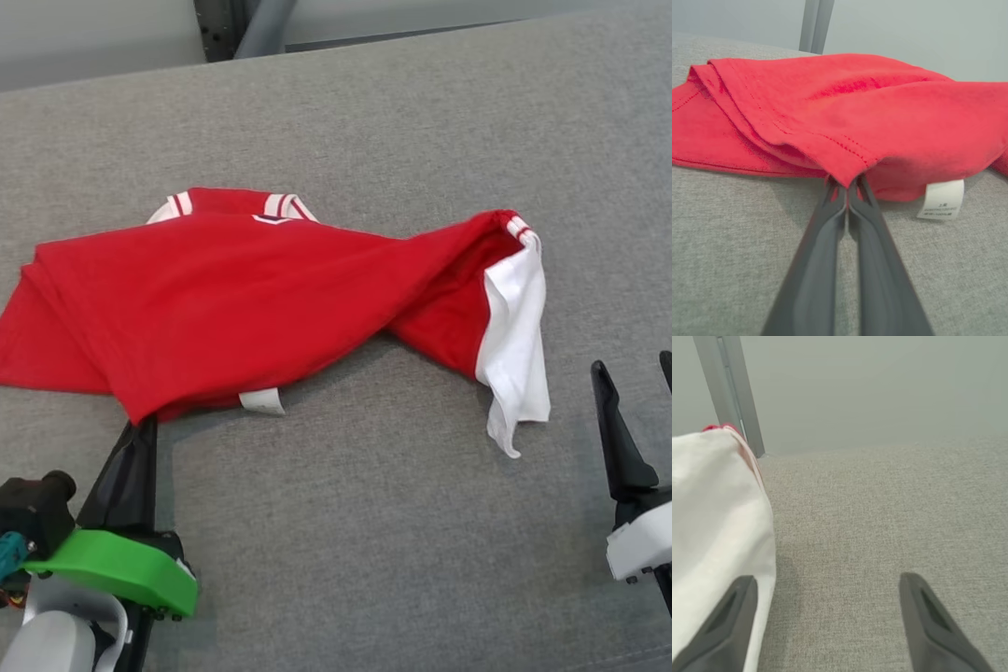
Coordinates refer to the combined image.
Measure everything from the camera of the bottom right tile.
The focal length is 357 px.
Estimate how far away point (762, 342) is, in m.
0.575
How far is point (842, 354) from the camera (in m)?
0.578
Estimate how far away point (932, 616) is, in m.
0.090
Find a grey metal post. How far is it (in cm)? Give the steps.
Pixel: (721, 369)
Edge pixels: (705, 380), (746, 370)
Apparent size = √((746 − 705)² + (380 − 370)²) = 42 px
Real size ≈ 7.4 cm
Depth = focal length × real size ÷ apparent size = 357 × 7.4 ÷ 42 = 62.9 cm
